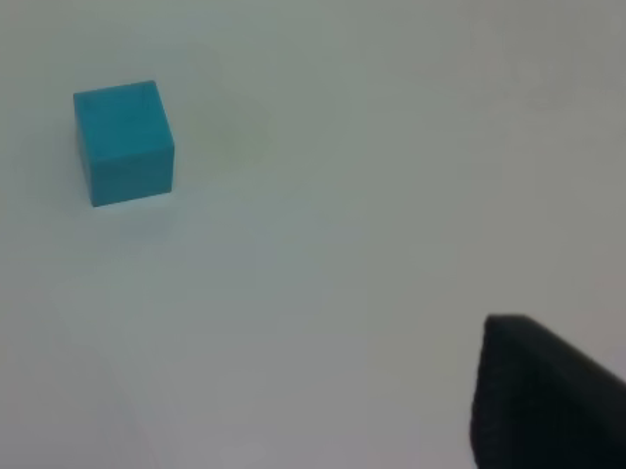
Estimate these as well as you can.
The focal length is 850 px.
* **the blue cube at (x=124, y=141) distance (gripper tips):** 25.3cm
